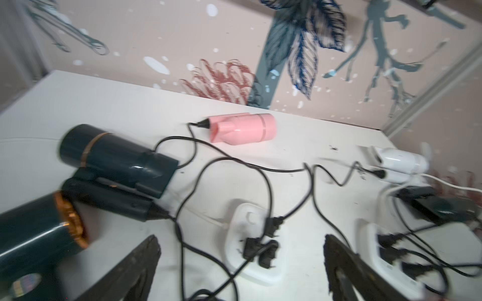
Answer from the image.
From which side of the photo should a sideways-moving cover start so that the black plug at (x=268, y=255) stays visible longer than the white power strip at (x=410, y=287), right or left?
right
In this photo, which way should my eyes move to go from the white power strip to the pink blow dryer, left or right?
left
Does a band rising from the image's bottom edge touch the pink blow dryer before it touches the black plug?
no
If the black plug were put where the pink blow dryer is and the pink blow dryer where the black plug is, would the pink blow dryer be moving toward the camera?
yes
